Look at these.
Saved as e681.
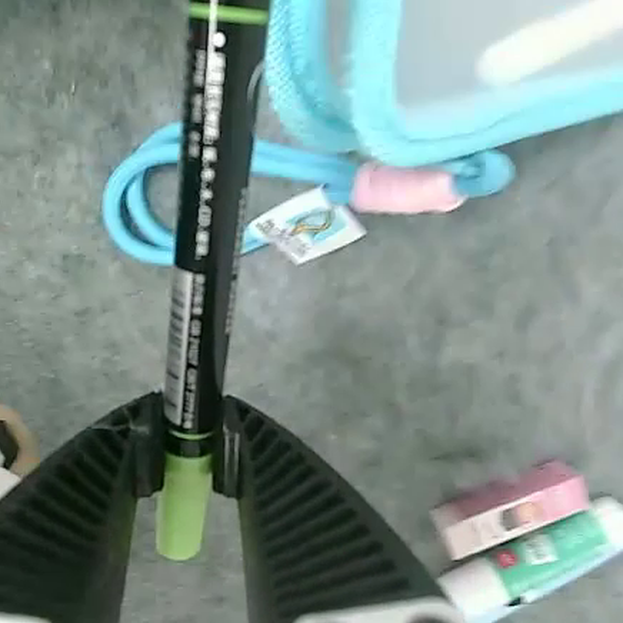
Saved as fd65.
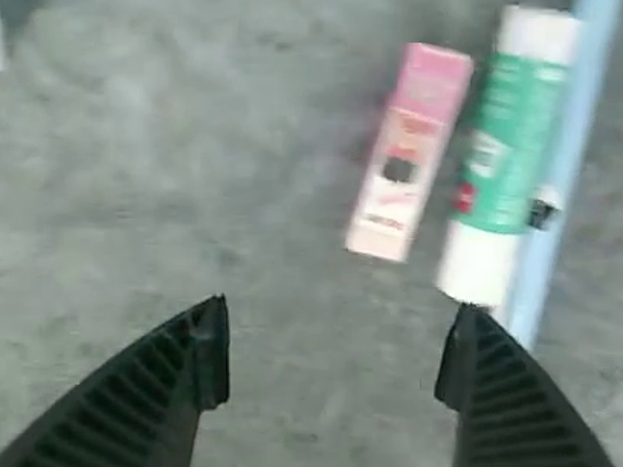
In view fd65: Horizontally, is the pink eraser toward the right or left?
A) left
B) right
B
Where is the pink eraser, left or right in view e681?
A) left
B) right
B
